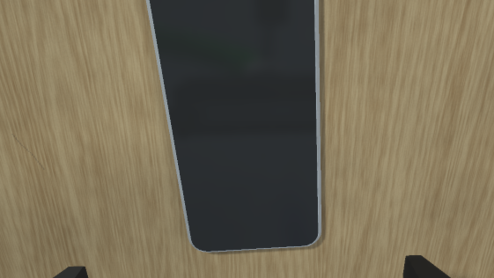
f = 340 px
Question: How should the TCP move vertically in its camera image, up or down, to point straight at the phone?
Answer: up

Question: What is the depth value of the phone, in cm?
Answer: 15.8

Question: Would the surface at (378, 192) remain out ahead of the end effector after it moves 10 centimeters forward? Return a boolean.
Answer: false

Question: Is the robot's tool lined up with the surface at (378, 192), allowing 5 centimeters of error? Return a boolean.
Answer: false

